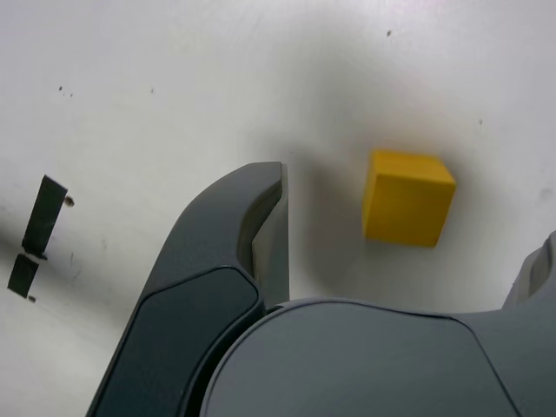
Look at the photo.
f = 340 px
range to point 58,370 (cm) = 39.0
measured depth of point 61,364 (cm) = 38.3
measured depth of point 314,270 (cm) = 25.4
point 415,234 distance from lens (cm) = 18.4
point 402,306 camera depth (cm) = 25.5
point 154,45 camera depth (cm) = 19.9
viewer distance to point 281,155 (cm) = 21.6
